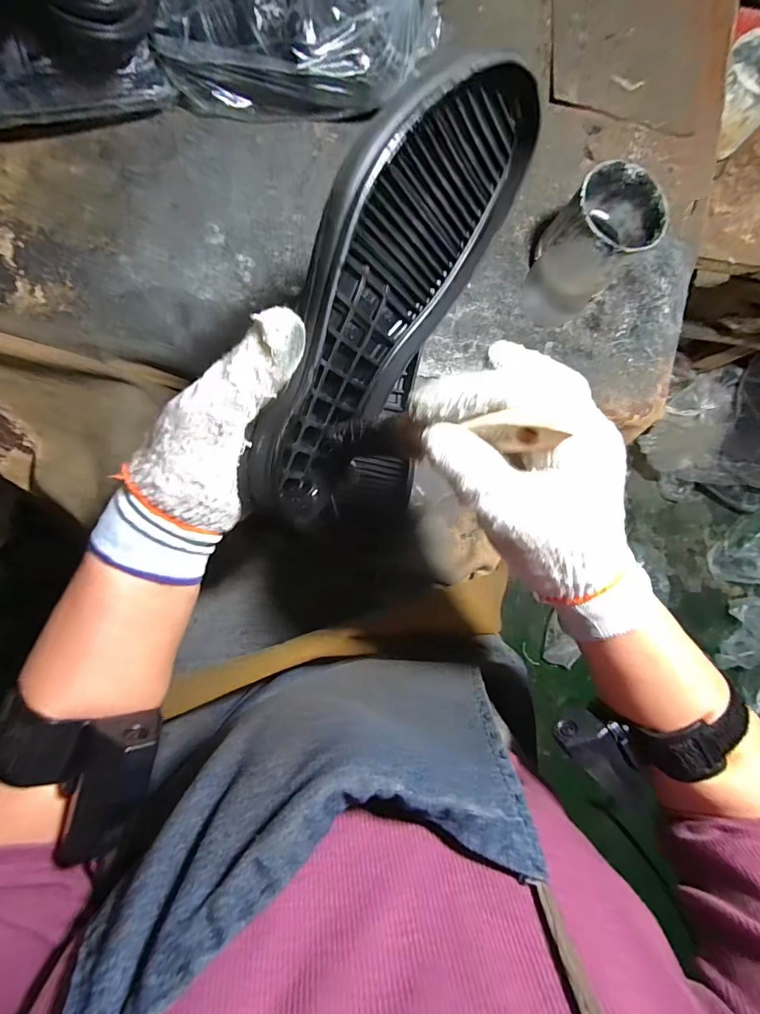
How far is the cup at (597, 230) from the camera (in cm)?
41.5
